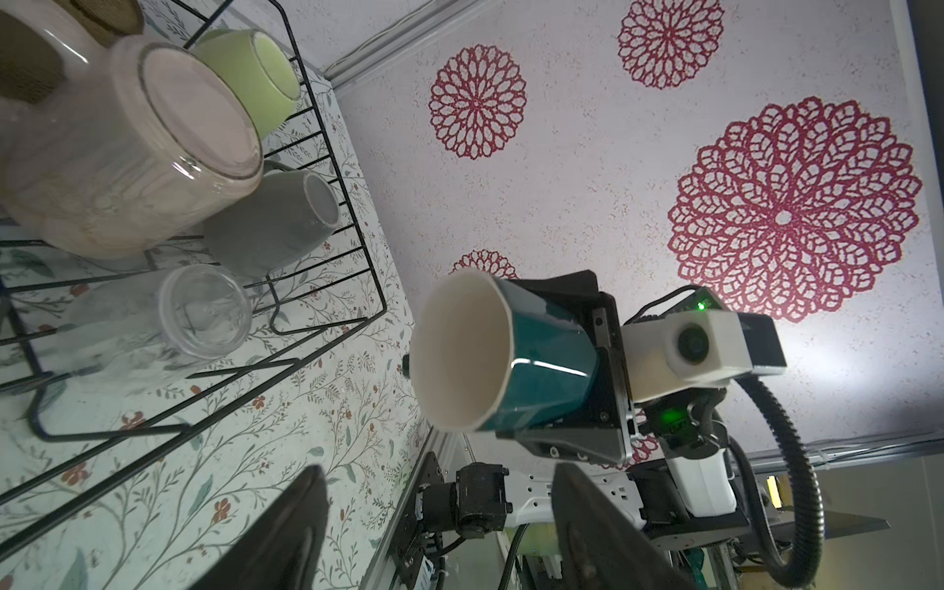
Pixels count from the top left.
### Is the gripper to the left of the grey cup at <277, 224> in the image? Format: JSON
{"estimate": false}

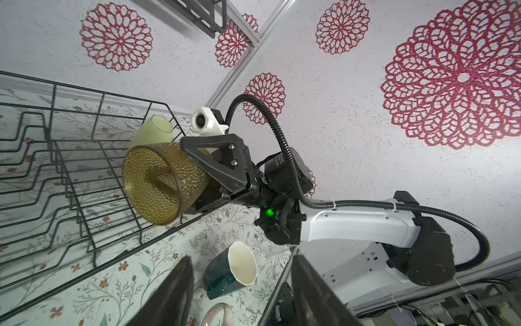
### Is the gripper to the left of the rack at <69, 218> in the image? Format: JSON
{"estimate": false}

